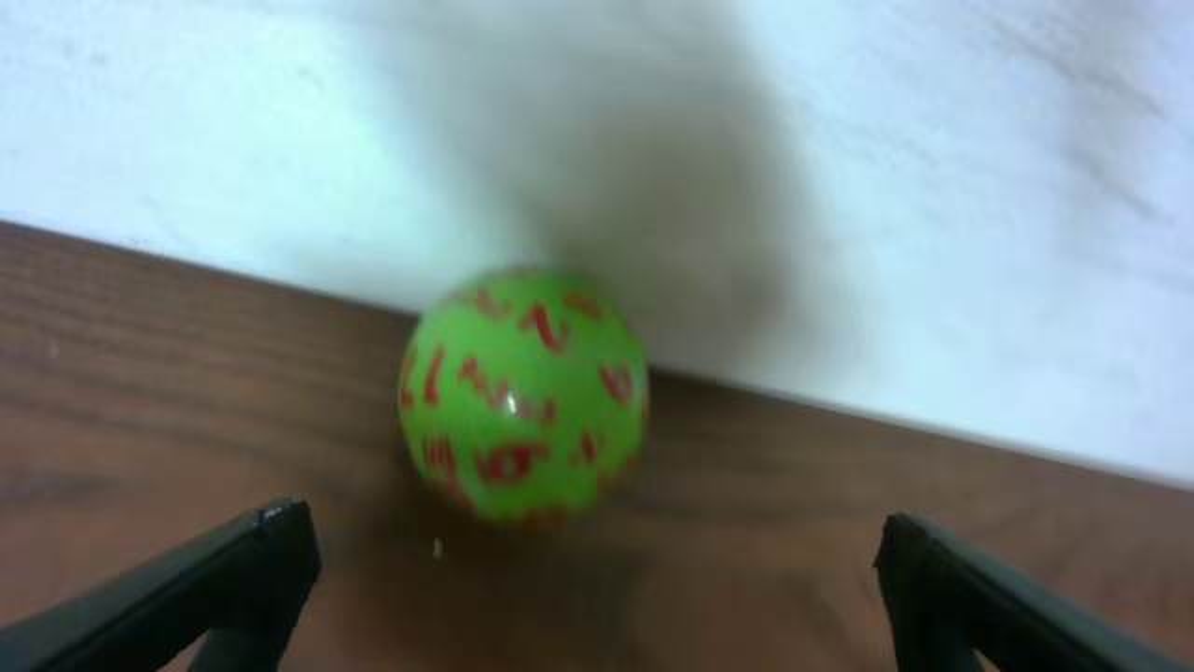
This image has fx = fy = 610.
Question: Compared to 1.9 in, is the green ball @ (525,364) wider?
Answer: yes

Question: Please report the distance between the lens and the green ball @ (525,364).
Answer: 13.6 cm

